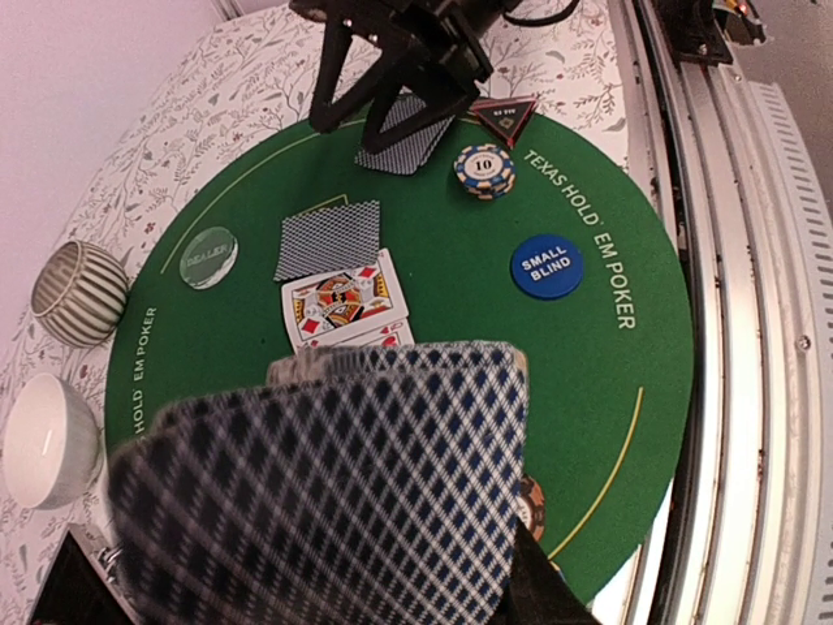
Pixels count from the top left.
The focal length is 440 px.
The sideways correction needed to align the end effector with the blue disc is 87 mm to the right.
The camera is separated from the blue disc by 278 mm.
